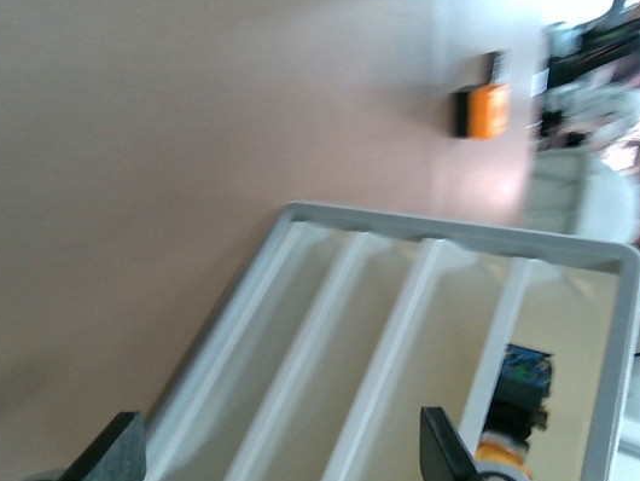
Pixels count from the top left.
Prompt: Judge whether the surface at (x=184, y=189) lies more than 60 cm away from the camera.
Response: no

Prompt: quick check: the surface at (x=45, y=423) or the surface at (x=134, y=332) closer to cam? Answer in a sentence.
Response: The surface at (x=45, y=423) is in front.

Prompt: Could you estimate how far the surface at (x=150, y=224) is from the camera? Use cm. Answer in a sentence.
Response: The surface at (x=150, y=224) sits about 32.1 cm away.

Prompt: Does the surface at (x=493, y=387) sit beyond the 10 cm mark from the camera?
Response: yes

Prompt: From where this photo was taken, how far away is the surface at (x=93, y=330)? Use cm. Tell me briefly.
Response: About 29.9 cm.

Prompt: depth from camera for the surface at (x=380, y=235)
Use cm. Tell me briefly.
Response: 38.5 cm, roughly.

